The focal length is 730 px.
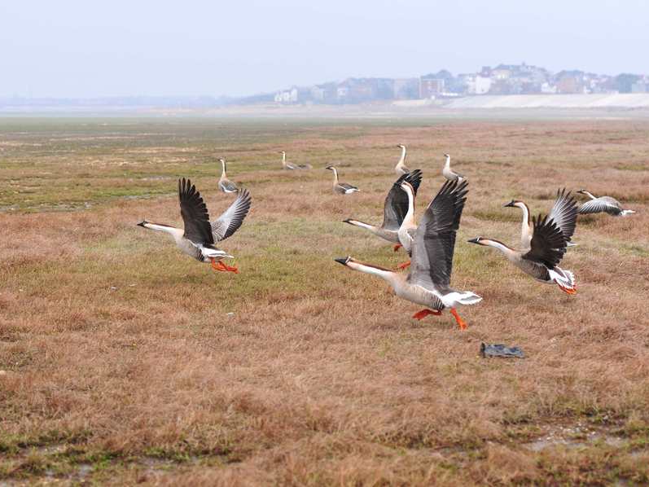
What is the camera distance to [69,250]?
14.1 meters

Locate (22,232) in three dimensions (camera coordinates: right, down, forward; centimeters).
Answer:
(-652, -24, 1576)

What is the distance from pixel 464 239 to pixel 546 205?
5411 millimetres

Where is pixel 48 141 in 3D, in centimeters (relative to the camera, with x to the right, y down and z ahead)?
(-2149, -796, 5678)

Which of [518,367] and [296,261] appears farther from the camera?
[296,261]

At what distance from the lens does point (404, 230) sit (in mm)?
11758

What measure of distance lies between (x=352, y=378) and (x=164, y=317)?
3316 mm

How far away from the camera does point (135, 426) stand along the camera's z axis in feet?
20.5

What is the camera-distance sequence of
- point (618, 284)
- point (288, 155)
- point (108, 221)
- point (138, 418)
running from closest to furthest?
1. point (138, 418)
2. point (618, 284)
3. point (108, 221)
4. point (288, 155)

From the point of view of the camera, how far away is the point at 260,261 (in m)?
13.2

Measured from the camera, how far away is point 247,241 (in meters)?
15.3

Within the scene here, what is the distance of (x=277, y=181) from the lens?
27400 mm

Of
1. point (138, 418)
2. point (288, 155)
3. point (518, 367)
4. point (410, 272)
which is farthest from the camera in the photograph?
point (288, 155)

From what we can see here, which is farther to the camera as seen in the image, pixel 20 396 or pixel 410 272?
pixel 410 272

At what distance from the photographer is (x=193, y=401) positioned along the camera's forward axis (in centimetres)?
672

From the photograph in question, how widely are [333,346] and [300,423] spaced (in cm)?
209

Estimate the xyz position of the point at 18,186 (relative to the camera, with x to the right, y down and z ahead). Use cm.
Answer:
(-1065, -197, 2539)

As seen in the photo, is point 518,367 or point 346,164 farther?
point 346,164

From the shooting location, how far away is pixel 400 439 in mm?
6055

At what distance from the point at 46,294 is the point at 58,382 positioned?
4.00 m

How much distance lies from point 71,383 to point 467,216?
503 inches

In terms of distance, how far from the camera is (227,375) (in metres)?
7.39

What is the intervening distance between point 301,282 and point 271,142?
43.5 meters
